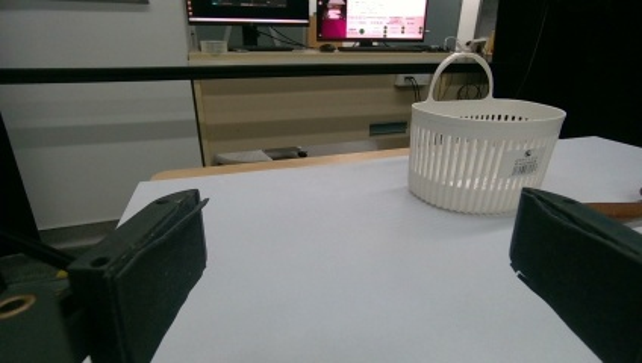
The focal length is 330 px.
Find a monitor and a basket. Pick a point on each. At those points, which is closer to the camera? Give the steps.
Monitor: at (367, 21), depth ≈ 173.1 cm
Basket: at (482, 139), depth ≈ 30.9 cm
Depths: 30.9 < 173.1
Answer: basket
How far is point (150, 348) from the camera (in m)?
0.065
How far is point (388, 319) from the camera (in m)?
0.213
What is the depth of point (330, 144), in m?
1.617
